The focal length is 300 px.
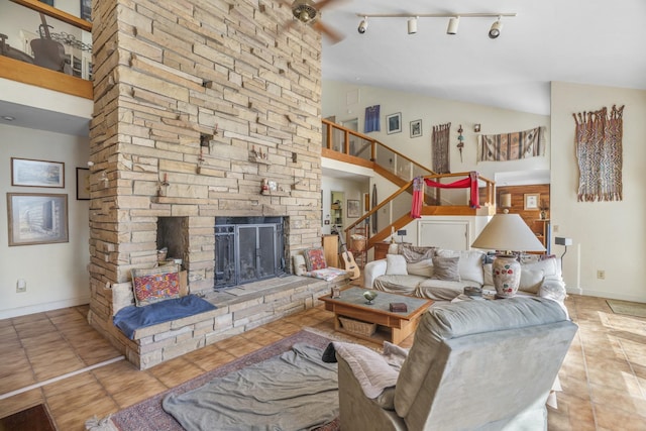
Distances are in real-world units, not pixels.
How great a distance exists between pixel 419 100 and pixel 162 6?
6736 mm

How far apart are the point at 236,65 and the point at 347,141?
377cm

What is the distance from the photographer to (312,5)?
2.86m

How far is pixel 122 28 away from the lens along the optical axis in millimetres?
3076

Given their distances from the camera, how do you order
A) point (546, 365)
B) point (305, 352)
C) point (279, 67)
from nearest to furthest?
1. point (546, 365)
2. point (305, 352)
3. point (279, 67)

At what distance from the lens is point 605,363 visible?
2.73 metres

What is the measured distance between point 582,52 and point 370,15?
9.32 ft

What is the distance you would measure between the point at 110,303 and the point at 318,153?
12.5ft

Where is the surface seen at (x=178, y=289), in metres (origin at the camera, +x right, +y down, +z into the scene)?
(-1.65, 0.84, 3.42)

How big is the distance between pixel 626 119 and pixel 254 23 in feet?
19.2

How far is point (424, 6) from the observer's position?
3836 millimetres

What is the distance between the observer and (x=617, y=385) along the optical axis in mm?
2404

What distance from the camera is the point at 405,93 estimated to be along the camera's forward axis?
8523 mm

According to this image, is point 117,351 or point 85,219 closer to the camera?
point 117,351

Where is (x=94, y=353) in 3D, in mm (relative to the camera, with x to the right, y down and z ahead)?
(-2233, 1351, 2930)

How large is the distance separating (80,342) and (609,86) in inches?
315

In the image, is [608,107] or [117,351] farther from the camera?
[608,107]

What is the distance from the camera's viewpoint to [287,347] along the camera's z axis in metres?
3.04

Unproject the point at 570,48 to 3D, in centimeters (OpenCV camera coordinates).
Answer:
(323, -217, 391)

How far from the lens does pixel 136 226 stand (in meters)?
3.20

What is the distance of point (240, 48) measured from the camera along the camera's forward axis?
165 inches

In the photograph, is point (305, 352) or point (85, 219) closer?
point (305, 352)

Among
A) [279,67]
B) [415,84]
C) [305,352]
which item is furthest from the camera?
[415,84]
